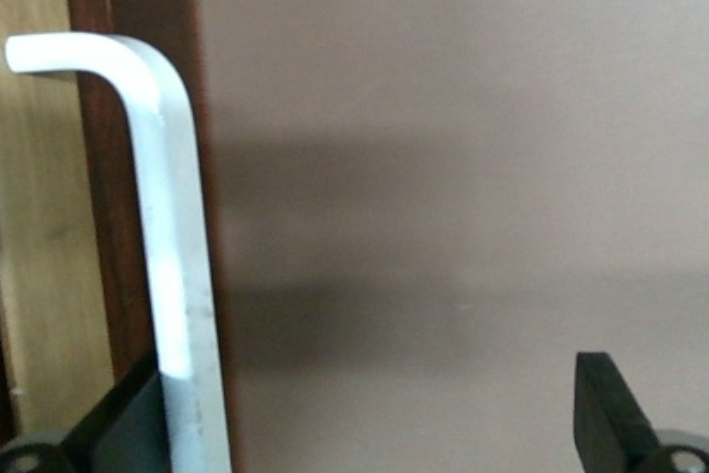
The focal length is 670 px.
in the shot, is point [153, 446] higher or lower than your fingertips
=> Point [153, 446] is lower in the shot.
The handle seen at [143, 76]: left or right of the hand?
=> Left, I think.
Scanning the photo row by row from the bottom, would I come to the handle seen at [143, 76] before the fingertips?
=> No.
